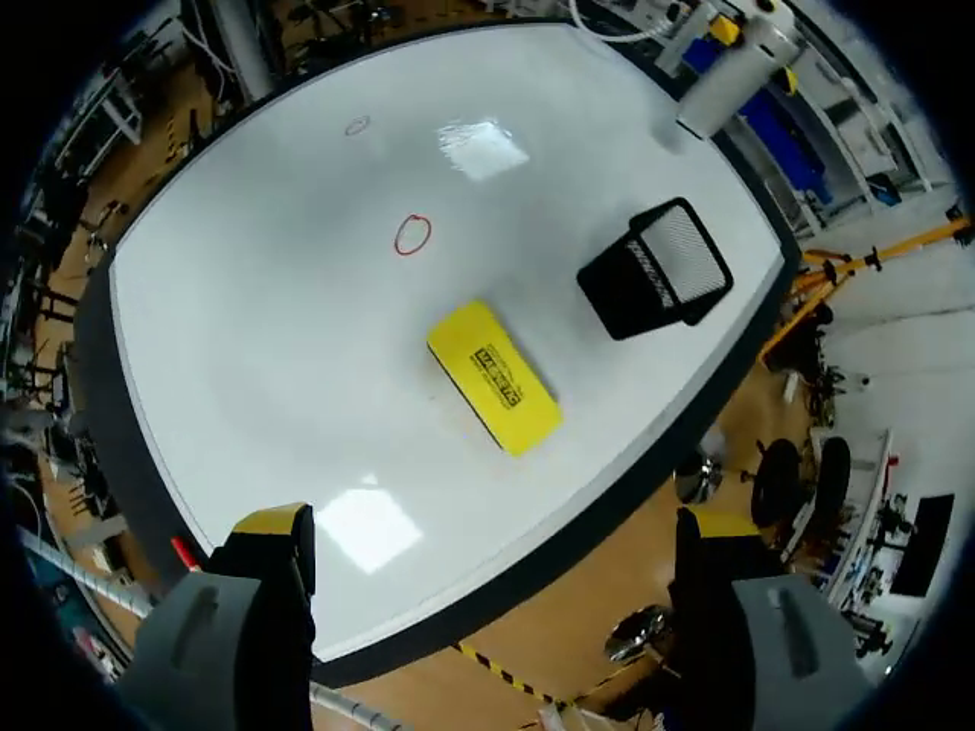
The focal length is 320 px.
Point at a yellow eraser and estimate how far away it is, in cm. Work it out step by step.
Location: (468, 341)
Opposite edges: (450, 316), (540, 441)
Span in pixels = sqrt((540 - 450)**2 + (441 - 316)**2) = 154 px
Actual span ~ 10.8 cm
Distance from the camera = focal length * actual span / span in pixels = 320 * 10.8 / 154 = 22.4 cm
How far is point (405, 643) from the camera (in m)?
0.217
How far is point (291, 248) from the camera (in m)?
0.225
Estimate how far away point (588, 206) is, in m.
0.280
